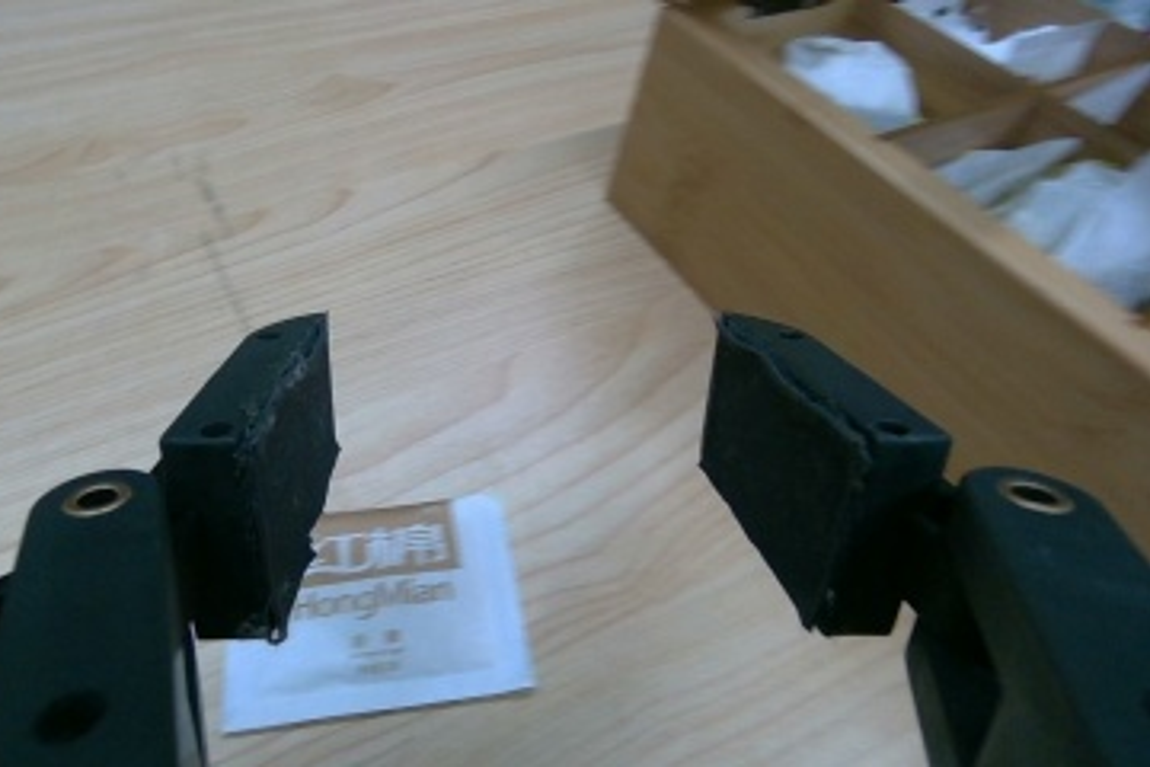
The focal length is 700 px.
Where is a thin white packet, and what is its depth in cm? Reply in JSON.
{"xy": [407, 637], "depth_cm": 16.4}
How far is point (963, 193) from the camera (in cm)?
17.7
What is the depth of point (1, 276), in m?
0.219
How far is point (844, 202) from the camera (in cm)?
17.9
